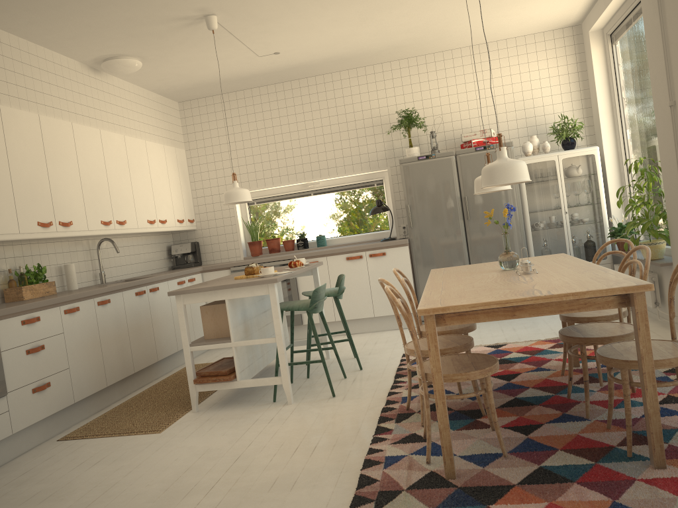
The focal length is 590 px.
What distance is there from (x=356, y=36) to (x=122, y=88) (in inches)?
92.8

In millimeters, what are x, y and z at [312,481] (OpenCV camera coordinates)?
(-123, 1062, 2690)

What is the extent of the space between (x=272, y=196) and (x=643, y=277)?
4807 mm

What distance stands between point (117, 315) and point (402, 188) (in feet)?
9.88

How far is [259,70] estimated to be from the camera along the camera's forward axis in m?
6.16

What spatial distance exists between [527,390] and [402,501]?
4.87ft

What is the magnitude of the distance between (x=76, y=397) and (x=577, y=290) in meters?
3.48

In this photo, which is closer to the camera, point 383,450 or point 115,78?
point 383,450

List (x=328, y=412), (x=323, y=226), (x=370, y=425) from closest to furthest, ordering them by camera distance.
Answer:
(x=370, y=425) < (x=328, y=412) < (x=323, y=226)

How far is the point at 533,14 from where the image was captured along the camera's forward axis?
18.4 feet

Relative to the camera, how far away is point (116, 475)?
122 inches

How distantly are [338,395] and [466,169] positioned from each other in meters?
2.92

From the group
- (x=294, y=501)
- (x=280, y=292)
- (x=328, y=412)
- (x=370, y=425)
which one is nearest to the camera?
(x=294, y=501)

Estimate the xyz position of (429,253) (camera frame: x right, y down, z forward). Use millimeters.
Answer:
(930, 41, 6042)

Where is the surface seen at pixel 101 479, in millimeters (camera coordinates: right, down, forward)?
(-1242, 1205, 3071)

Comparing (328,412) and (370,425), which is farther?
(328,412)

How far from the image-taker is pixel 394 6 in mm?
4887

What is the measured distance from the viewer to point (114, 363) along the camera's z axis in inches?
184

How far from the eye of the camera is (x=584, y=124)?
6.18m

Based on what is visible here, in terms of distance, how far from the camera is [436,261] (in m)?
6.03

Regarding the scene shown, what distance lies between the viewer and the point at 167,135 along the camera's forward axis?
6631 millimetres

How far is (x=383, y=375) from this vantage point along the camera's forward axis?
440cm

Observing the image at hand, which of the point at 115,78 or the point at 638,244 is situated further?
the point at 115,78
